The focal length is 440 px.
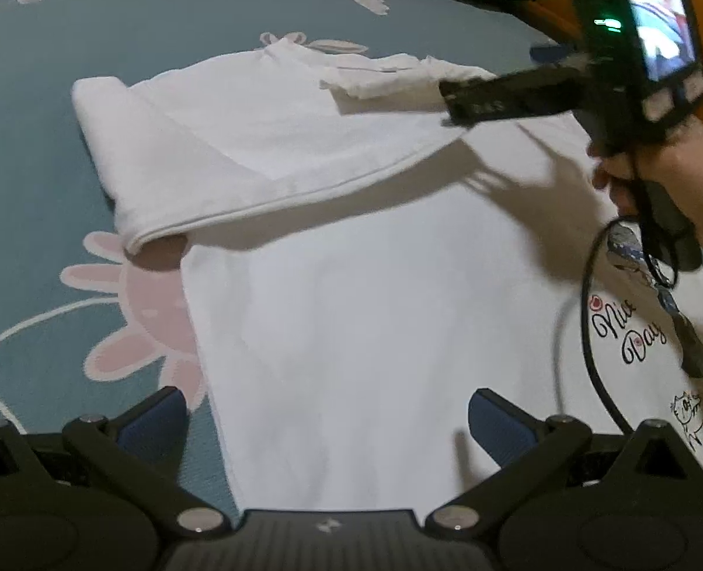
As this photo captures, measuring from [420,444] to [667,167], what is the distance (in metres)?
0.19

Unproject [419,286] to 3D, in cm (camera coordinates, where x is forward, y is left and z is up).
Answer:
(20.3, -3.2, -0.1)

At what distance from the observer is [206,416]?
139 mm

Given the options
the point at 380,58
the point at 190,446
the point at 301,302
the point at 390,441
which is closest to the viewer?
the point at 190,446

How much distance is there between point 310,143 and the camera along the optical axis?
0.829 ft

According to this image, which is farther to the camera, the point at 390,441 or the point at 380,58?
the point at 380,58

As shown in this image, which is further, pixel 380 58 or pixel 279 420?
pixel 380 58

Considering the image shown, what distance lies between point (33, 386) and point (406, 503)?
14.1 centimetres

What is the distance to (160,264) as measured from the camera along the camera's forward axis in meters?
0.17

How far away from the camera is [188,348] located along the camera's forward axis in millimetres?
153

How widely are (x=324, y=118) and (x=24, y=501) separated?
0.27 m

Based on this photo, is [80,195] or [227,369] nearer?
[227,369]

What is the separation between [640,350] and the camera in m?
0.22

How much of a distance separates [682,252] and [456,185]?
15.3 centimetres

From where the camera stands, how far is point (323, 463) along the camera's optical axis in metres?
0.14

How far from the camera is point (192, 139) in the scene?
0.728 feet

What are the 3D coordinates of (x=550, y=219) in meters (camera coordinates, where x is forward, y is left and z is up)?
(0.278, -0.139, 0.046)

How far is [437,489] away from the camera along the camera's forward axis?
5.65 inches

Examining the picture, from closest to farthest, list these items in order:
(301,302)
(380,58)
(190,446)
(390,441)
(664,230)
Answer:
(190,446)
(390,441)
(301,302)
(664,230)
(380,58)

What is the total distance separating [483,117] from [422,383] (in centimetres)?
15.8

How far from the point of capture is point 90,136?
19.9 centimetres

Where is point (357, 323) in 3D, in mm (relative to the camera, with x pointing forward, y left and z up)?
(180, -3, -16)

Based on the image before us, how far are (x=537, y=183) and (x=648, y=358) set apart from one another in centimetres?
15.5
